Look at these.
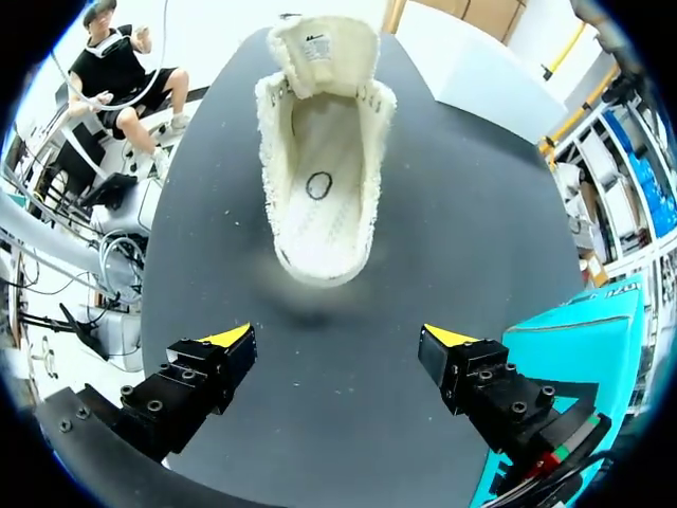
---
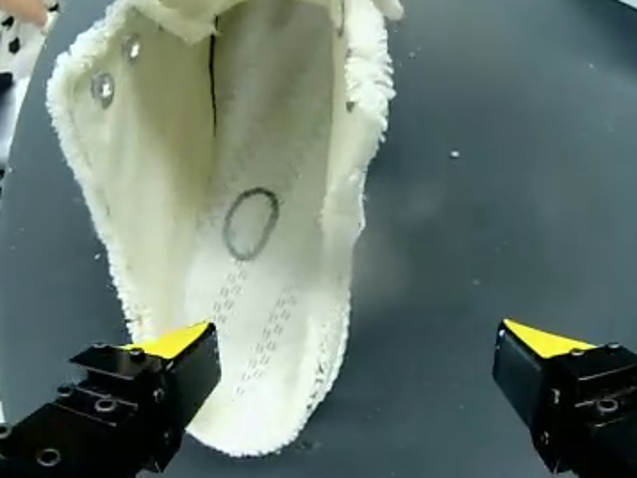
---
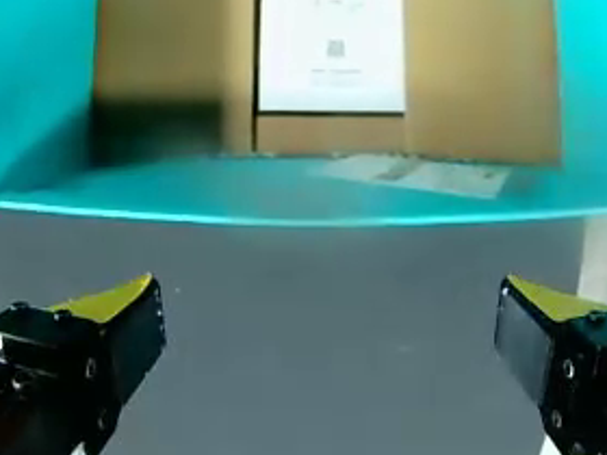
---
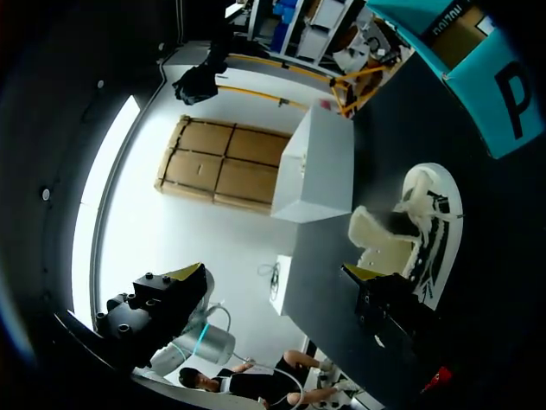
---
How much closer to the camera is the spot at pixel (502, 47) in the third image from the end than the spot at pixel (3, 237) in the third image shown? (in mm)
194 mm
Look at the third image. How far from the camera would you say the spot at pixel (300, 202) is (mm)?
roughly 204 mm
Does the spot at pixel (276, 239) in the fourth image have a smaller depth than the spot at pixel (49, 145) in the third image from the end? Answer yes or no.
no
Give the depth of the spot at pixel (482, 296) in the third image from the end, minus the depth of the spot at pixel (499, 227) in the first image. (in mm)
-51 mm
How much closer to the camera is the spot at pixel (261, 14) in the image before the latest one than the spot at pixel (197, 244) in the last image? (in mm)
1174 mm
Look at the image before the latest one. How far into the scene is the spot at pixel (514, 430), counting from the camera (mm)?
roughly 401 mm
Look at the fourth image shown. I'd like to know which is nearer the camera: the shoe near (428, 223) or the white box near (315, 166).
the shoe
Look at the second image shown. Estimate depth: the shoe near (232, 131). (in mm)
roughly 173 mm
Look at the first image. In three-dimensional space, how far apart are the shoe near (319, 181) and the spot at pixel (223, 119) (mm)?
roughly 171 mm
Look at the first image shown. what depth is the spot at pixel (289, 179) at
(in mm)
roughly 178 mm
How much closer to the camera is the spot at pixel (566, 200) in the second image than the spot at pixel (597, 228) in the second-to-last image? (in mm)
175 mm
